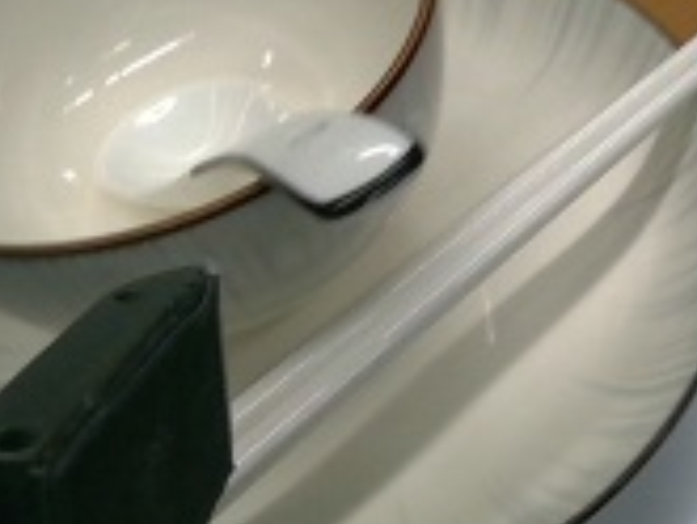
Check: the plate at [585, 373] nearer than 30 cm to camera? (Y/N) Y
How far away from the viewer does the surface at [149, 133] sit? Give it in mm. around 221 mm
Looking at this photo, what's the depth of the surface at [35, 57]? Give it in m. around 0.212 m
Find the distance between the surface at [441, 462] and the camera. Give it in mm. around 183 mm
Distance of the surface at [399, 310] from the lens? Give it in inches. around 6.5 in
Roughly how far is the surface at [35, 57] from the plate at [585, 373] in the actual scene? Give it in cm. around 13.8 cm
